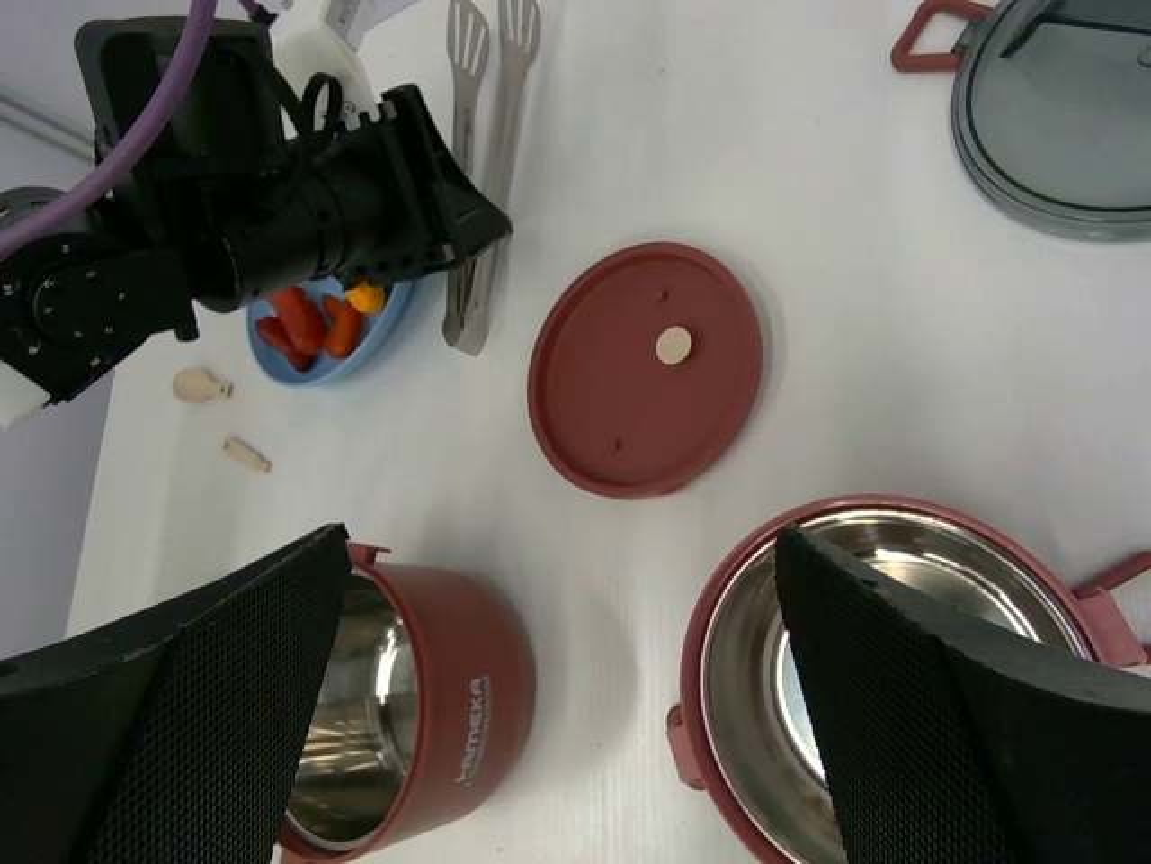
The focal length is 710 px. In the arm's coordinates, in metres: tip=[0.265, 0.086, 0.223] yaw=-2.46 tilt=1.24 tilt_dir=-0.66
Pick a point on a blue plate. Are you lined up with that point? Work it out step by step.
Blue plate: at (330, 369)
Going straight down, the gripper lands at: (824, 597)
Gap right in the image: about -0.353 m
Gap up in the image: about 0.185 m
Image right, in the arm's axes = (cos(yaw), sin(yaw)) = (cos(-2.46), sin(-2.46)) = (-0.777, -0.630)
Image up, in the arm's axes = (-sin(yaw), cos(yaw)) = (0.630, -0.777)
Move = gap right * image right + gap up * image up = -0.353 * (-0.777, -0.630) + 0.185 * (0.630, -0.777) = (0.391, 0.079) m
Target = tip + move = (0.265, 0.086) + (0.391, 0.079) = (0.656, 0.165) m
Distance to move = sqrt(0.391^2 + 0.079^2) = 0.399 m
Lined up (within 0.02 m)? 0.399 >= 0.02, so no
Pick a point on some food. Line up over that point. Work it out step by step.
Food: at (346, 332)
Going straight down, the gripper lands at: (824, 597)
Gap right in the image: about -0.326 m
Gap up in the image: about 0.206 m
Image right, in the arm's axes = (cos(yaw), sin(yaw)) = (cos(-2.46), sin(-2.46)) = (-0.777, -0.630)
Image up, in the arm's axes = (-sin(yaw), cos(yaw)) = (0.630, -0.777)
Move = gap right * image right + gap up * image up = -0.326 * (-0.777, -0.630) + 0.206 * (0.630, -0.777) = (0.383, 0.045) m
Target = tip + move = (0.265, 0.086) + (0.383, 0.045) = (0.648, 0.131) m
Distance to move = sqrt(0.383^2 + 0.045^2) = 0.386 m
Lined up already (within 0.02 m)? 0.386 >= 0.02, so no
